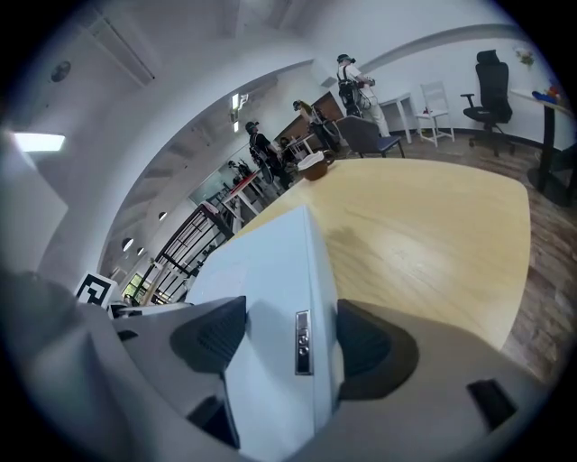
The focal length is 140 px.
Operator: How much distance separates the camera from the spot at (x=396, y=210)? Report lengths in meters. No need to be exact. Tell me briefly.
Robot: The spot at (x=396, y=210) sits 0.20 meters from the camera.
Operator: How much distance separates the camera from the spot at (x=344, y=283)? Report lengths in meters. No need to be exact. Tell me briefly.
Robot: The spot at (x=344, y=283) sits 0.18 meters from the camera.
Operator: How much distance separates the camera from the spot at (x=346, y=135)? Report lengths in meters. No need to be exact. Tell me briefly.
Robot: The spot at (x=346, y=135) sits 1.20 meters from the camera.
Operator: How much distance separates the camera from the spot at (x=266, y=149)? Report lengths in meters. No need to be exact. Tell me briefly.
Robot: The spot at (x=266, y=149) sits 2.51 meters from the camera.
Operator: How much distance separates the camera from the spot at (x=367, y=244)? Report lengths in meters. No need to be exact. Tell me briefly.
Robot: The spot at (x=367, y=244) sits 0.20 meters from the camera.
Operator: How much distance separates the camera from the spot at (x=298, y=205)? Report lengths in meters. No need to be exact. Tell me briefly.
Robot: The spot at (x=298, y=205) sits 0.42 meters from the camera.
